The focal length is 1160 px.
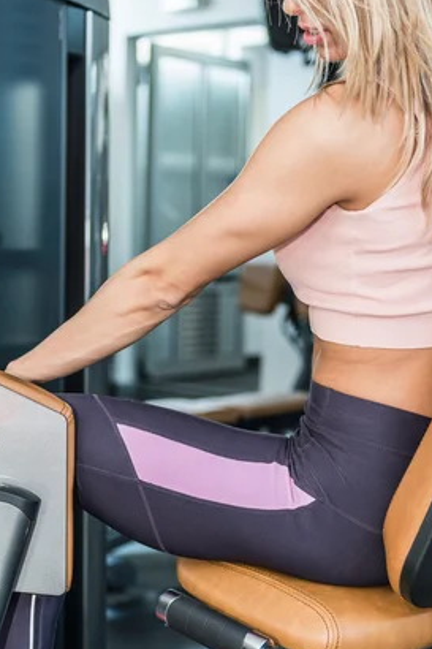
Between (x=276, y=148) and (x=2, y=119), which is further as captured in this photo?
(x=2, y=119)

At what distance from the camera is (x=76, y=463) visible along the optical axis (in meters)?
1.36

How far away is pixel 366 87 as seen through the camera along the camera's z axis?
49.8 inches

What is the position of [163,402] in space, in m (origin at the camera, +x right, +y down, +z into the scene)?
(-0.22, 0.33, 4.84)

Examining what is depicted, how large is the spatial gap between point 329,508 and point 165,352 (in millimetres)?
6447

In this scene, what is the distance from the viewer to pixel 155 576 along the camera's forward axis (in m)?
3.54

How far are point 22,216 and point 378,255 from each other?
1.00 meters

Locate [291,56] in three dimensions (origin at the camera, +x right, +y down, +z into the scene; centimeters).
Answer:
(47, -167, 731)

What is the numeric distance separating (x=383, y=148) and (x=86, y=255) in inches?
43.8

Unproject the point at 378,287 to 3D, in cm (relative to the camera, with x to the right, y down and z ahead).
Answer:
(18, -4, 132)

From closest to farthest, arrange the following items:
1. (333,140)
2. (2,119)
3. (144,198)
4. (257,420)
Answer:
(333,140) → (2,119) → (257,420) → (144,198)

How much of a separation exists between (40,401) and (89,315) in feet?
0.39

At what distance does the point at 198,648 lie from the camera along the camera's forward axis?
2959 mm

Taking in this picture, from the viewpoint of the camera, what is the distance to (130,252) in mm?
7645

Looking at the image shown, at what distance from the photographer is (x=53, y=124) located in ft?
7.13

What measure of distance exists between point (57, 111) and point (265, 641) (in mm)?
1202

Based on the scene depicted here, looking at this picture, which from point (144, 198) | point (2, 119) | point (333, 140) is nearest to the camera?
point (333, 140)

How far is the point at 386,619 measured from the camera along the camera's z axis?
4.24 ft

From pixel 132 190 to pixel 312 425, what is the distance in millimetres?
6369

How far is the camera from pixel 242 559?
4.53ft

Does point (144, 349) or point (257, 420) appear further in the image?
point (144, 349)

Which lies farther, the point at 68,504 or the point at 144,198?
the point at 144,198

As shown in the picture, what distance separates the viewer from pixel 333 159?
4.14ft
